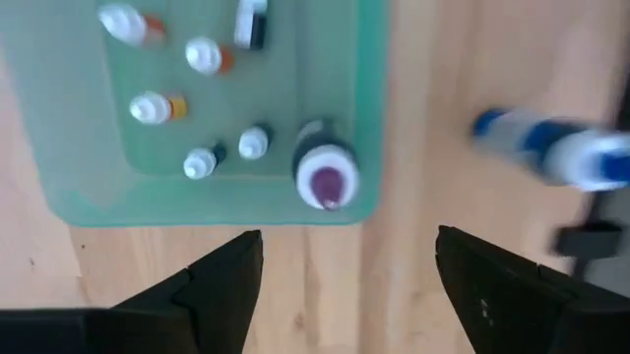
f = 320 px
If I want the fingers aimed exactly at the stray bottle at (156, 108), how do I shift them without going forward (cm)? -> 10.5 centimeters to the left; 3.2 centimeters up
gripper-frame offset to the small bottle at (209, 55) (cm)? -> 7.2 centimeters to the left; 6.1 centimeters up; 9.8 centimeters forward
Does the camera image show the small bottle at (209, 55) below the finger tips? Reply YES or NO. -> NO
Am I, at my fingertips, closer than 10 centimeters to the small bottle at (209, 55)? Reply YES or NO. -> NO
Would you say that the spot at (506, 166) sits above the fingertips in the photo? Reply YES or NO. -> YES
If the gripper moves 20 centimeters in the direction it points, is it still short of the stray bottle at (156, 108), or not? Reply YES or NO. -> NO
